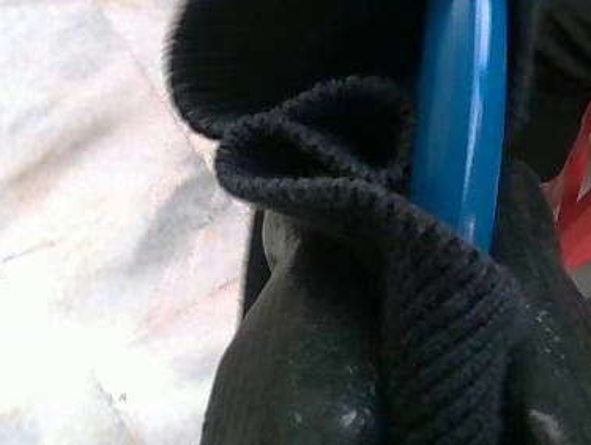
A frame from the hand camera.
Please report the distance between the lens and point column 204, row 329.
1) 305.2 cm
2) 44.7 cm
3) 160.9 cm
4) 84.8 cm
4) 84.8 cm
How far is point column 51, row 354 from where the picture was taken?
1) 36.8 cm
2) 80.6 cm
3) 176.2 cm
2) 80.6 cm
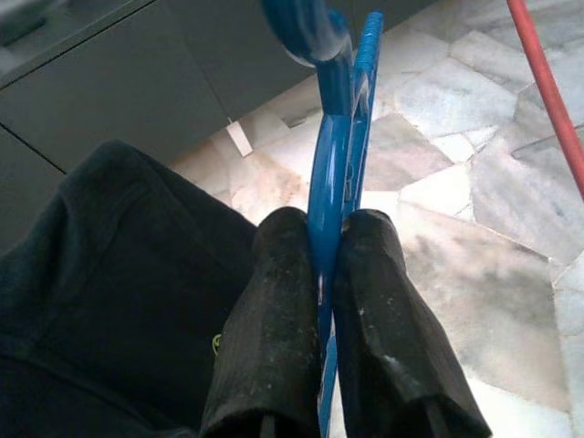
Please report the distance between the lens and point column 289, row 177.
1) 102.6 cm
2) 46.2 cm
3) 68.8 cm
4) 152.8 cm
1) 102.6 cm
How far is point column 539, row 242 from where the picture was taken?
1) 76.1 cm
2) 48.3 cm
1) 76.1 cm
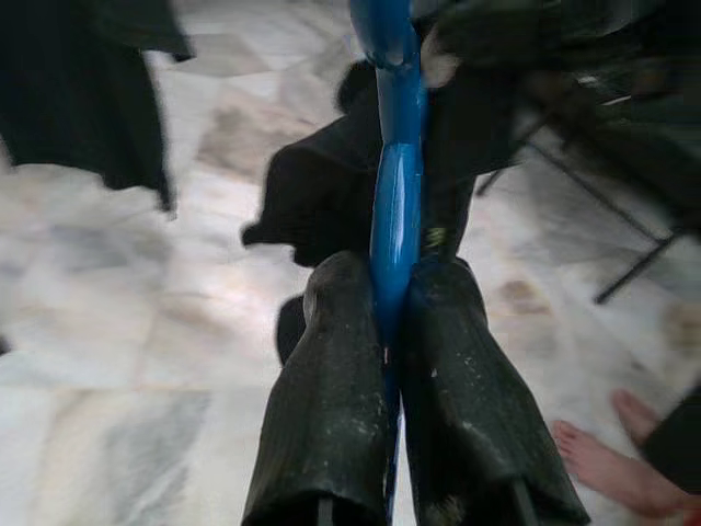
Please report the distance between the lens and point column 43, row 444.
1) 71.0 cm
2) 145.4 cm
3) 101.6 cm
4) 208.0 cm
1) 71.0 cm
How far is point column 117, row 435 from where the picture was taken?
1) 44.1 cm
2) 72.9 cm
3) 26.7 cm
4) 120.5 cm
2) 72.9 cm
